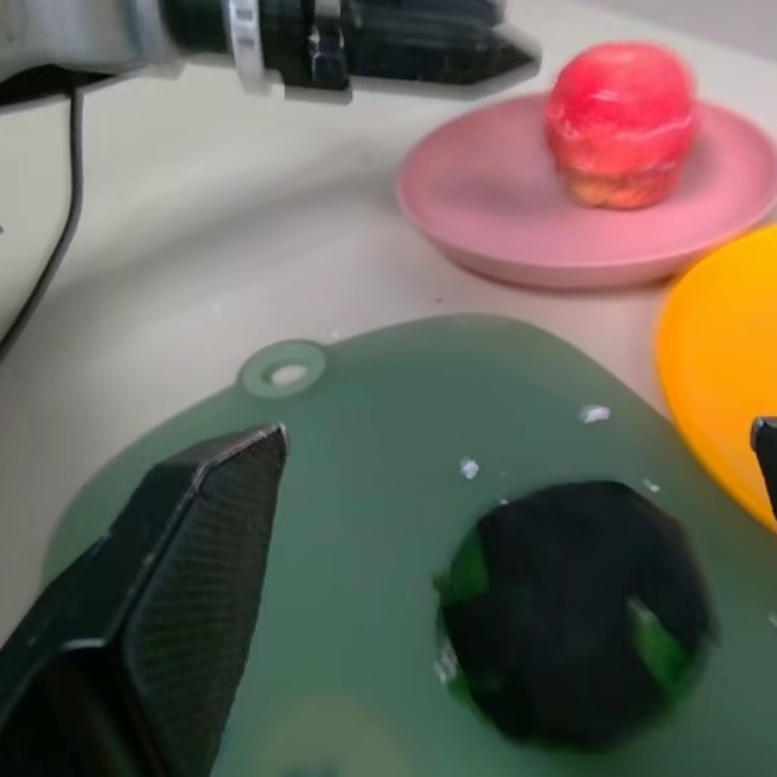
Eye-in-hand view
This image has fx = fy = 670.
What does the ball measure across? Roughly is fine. Maybe 0.06 meters.
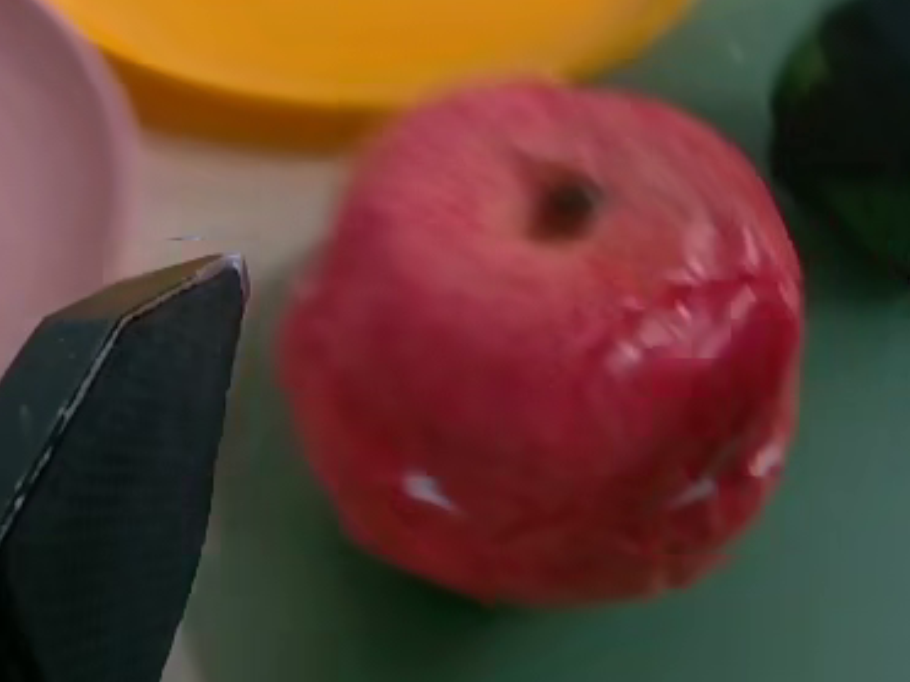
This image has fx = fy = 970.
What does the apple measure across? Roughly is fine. Maybe 0.07 meters.
